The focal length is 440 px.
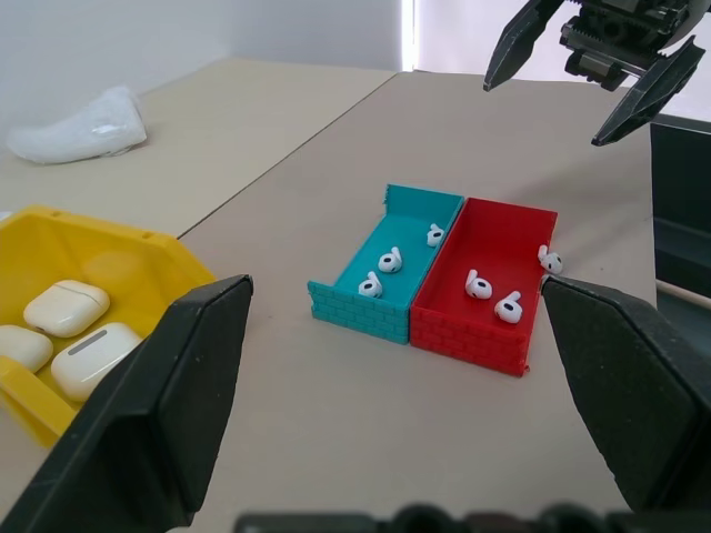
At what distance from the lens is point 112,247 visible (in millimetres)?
290

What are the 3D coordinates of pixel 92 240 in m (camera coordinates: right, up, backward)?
(-0.180, 0.019, -0.296)

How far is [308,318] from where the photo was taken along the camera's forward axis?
12.39 inches

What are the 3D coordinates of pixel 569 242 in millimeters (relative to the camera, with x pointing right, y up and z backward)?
(176, 21, -359)

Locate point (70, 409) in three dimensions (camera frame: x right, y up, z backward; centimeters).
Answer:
(-13.7, -6.8, -20.7)

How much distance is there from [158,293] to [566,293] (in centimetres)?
27.4

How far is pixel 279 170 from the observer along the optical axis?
0.51 m

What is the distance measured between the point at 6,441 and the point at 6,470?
2.2 centimetres

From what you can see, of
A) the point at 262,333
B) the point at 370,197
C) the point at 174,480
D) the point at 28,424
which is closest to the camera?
the point at 174,480

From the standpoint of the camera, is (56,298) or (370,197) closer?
(56,298)

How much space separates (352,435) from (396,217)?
0.716 ft

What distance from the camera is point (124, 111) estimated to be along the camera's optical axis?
0.58 m

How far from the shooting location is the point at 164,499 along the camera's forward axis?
0.07 metres

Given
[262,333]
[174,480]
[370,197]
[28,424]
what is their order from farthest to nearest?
1. [370,197]
2. [262,333]
3. [28,424]
4. [174,480]

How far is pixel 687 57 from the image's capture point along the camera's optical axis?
0.788 ft

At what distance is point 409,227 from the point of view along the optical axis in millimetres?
390

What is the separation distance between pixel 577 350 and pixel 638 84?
224 mm

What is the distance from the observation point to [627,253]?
1.121 feet

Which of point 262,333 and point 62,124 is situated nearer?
point 262,333

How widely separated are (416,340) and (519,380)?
65 millimetres

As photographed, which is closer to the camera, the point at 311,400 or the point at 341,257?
the point at 311,400

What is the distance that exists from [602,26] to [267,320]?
0.947 feet

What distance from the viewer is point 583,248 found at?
35.2 cm
